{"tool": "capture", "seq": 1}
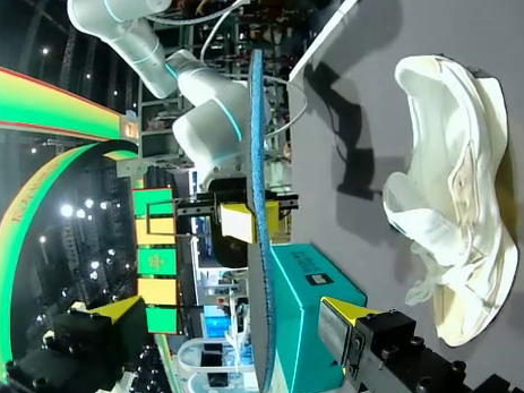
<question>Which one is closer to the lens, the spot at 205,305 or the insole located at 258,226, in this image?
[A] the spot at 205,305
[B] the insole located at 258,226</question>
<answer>[B]</answer>
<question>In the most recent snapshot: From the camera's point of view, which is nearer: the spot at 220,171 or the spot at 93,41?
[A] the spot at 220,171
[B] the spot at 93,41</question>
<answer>[A]</answer>
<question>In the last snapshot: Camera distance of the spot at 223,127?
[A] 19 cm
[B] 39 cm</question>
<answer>[B]</answer>
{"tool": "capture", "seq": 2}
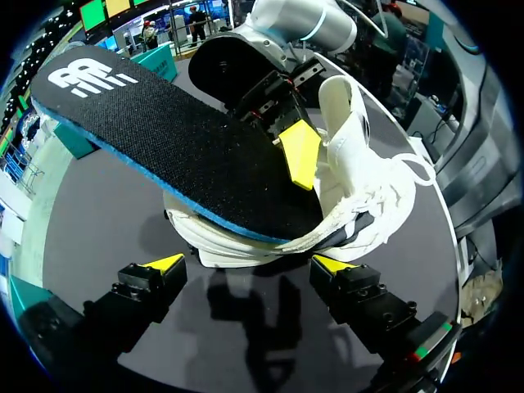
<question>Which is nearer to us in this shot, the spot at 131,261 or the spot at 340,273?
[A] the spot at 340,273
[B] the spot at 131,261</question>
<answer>[A]</answer>
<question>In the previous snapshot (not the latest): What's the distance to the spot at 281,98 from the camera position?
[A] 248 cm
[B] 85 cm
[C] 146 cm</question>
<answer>[A]</answer>
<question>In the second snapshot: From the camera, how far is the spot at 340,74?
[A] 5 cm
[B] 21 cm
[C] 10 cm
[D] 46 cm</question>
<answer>[D]</answer>
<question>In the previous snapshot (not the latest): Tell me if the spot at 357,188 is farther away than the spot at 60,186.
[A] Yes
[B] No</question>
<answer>[B]</answer>
